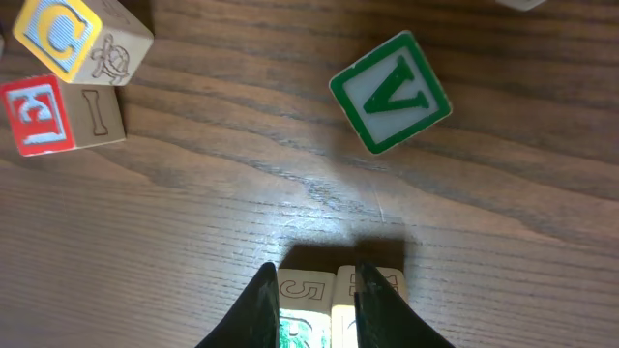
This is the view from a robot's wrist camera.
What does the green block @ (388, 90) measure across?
Around 2.9 cm
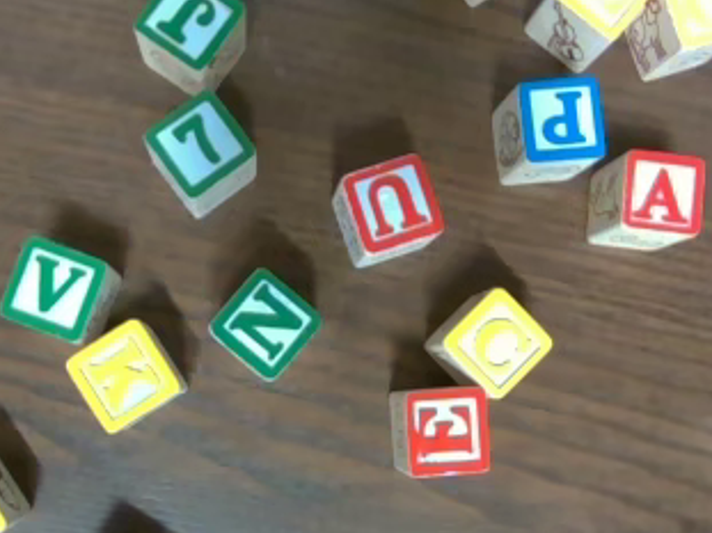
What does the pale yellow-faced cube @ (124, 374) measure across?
Around 3.2 cm
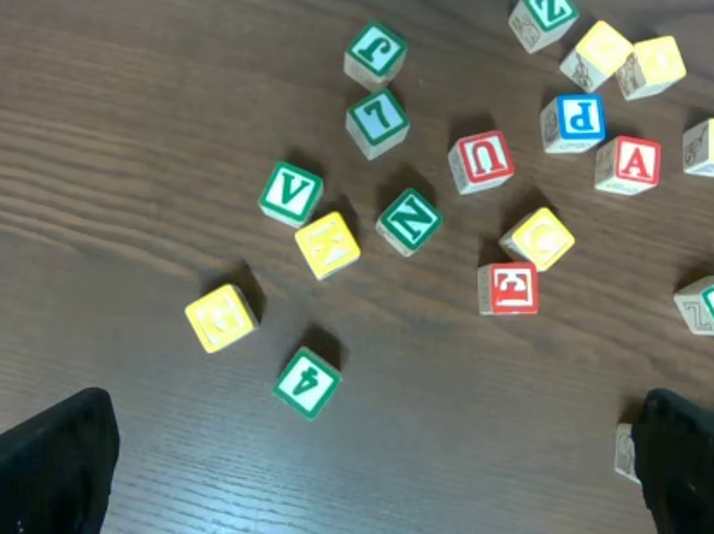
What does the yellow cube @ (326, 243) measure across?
Around 3.0 cm
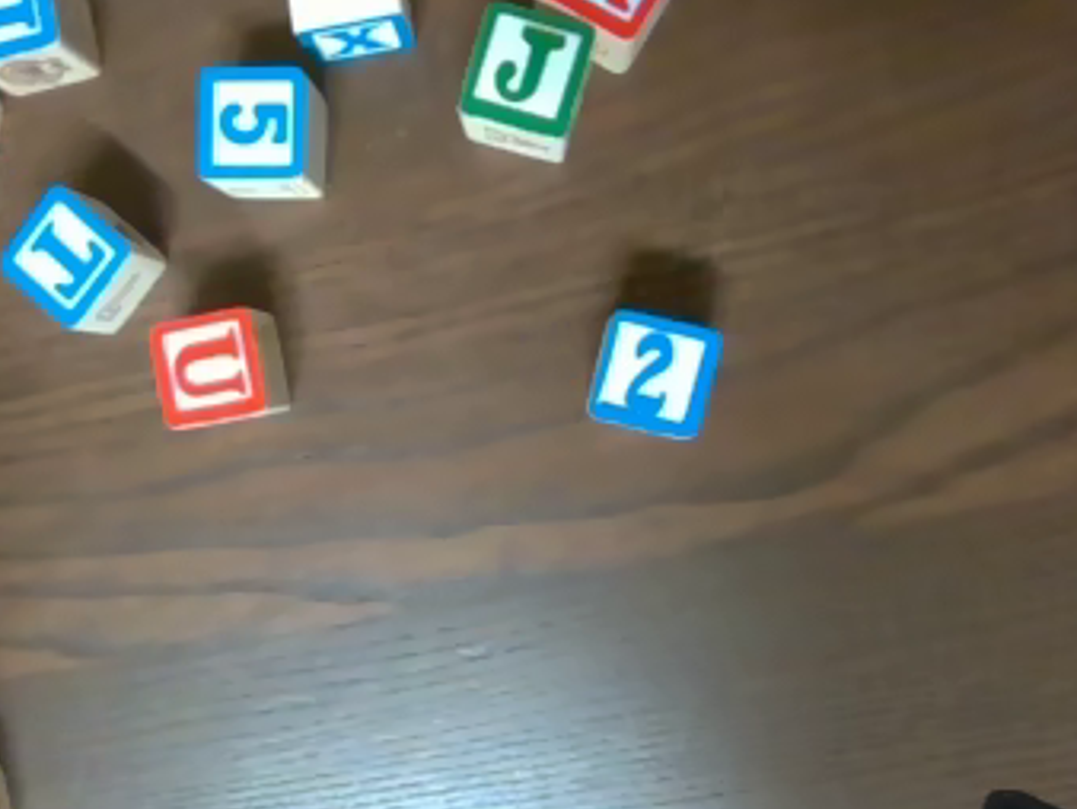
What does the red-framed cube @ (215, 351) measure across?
Around 3.5 cm
